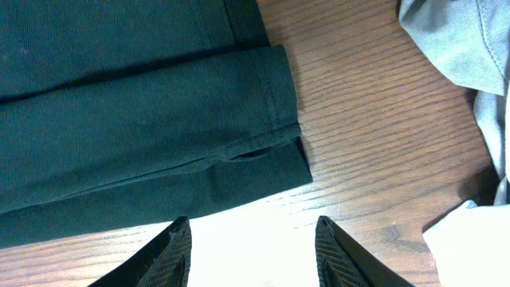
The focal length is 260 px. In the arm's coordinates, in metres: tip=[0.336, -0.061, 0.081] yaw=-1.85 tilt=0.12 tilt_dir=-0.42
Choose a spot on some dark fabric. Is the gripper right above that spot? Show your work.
Dark fabric: pixel (149, 131)
Where the gripper would land: (251, 154)
Gap right in the picture ~ -0.067 m
Gap up in the picture ~ 0.016 m
Picture right, in the arm's axes = (cos(yaw), sin(yaw)) = (cos(-1.85), sin(-1.85)) = (-0.276, -0.961)
Picture up, in the arm's axes = (-sin(yaw), cos(yaw)) = (0.961, -0.276)
Move = gap right * picture right + gap up * picture up = -0.067 * (-0.276, -0.961) + 0.016 * (0.961, -0.276) = (0.034, 0.060) m
Target = tip + move = (0.336, -0.061) + (0.034, 0.060) = (0.370, -0.001) m
Distance to move = sqrt(0.034**2 + 0.060**2) = 0.069 m
Lined up (within 0.02 m)? 0.069 >= 0.02, so no
